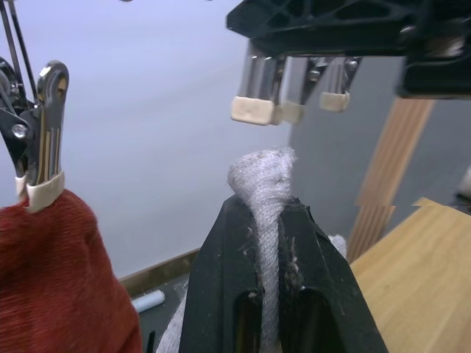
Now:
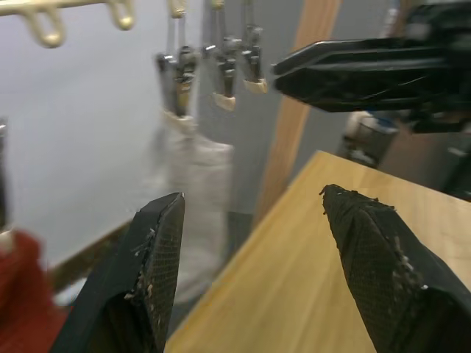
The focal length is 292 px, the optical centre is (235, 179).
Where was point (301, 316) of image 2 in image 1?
out of view
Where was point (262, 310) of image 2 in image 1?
out of view
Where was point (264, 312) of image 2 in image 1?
out of view
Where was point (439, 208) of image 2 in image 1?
out of view
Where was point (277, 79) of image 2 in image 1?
moved
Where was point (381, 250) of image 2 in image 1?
on the gripper
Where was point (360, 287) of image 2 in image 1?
on the gripper
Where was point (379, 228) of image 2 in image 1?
on the gripper
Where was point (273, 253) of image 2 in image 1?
hidden
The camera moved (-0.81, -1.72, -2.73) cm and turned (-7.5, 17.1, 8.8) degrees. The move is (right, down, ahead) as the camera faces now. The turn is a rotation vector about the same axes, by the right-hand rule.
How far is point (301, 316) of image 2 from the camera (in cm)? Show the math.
In image 1: out of view, so can't triangulate
Estimated depth ≈ 29.9 cm
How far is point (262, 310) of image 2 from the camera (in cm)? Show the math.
In image 1: out of view, so can't triangulate
Estimated depth ≈ 30.1 cm
